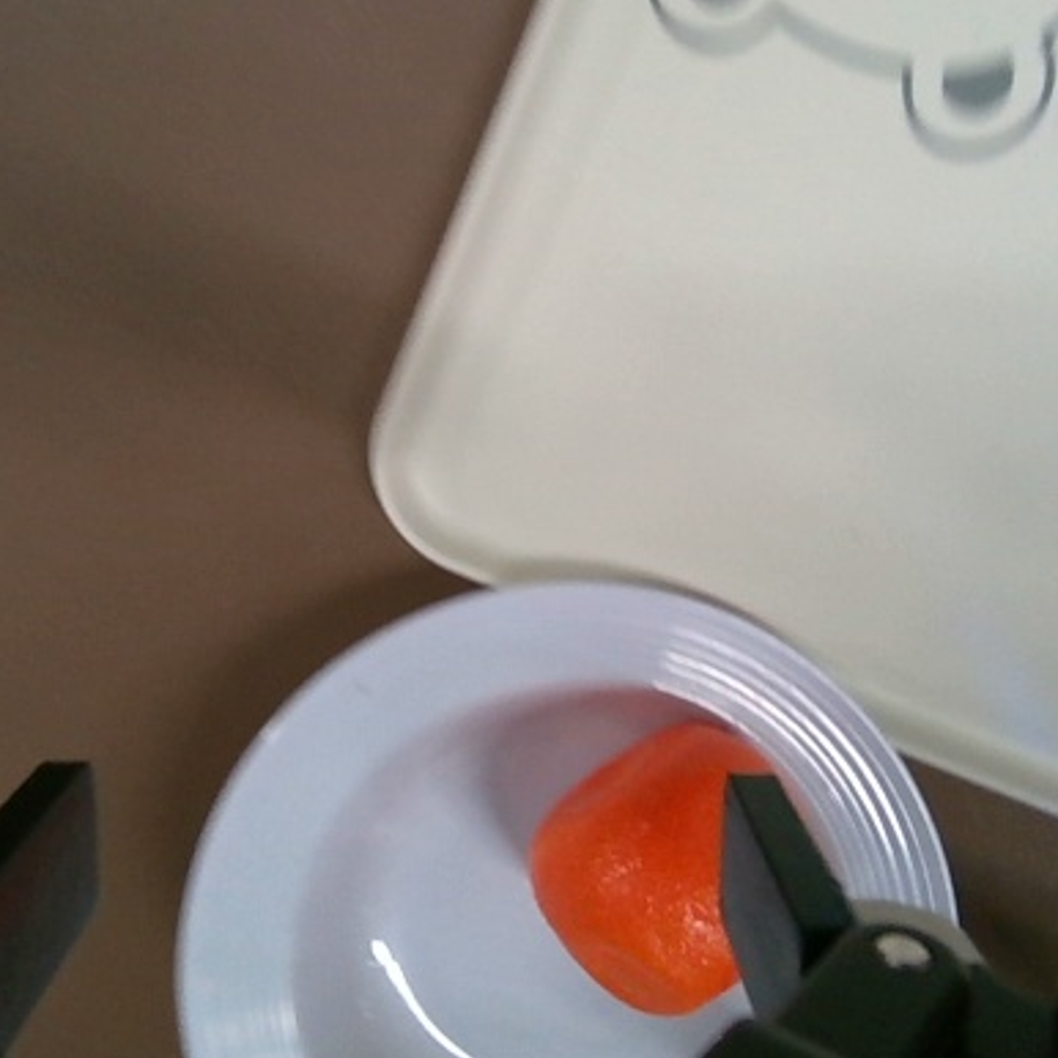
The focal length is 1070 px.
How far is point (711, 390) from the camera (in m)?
0.29
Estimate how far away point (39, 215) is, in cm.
29.6
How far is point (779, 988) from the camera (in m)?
0.12
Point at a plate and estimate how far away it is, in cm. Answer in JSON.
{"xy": [363, 936], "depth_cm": 33.3}
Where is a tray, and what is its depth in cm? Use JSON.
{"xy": [886, 300], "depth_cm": 27.4}
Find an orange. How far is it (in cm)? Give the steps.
Pixel: (623, 856)
Edge pixels: (619, 999), (661, 734)
Span in the image = √((661 − 619)² + (999 − 734)²) = 268 px
Physical span ≈ 7.5 cm
Depth = focal length × physical span ÷ span in the image = 1070 × 7.5 ÷ 268 = 29.9 cm
